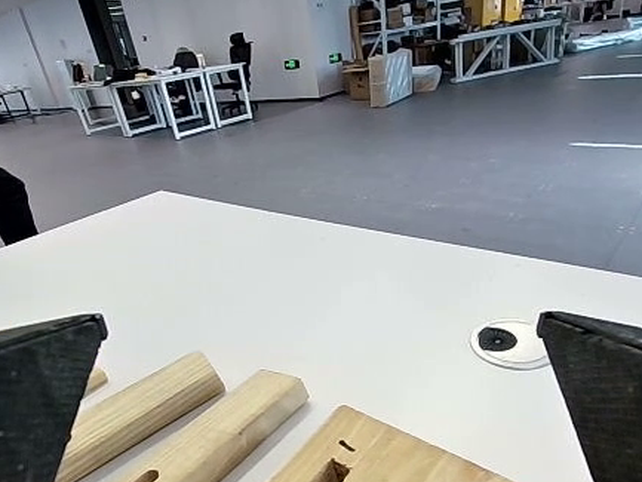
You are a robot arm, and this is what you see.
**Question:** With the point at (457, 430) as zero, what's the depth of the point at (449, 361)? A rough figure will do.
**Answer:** 57 mm

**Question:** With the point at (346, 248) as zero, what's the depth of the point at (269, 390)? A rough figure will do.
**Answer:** -236 mm

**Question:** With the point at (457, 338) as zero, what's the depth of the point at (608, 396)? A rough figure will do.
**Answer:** -259 mm

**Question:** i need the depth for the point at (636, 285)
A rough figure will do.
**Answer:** 357 mm

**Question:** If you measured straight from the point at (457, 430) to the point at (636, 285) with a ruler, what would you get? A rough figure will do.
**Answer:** 211 mm

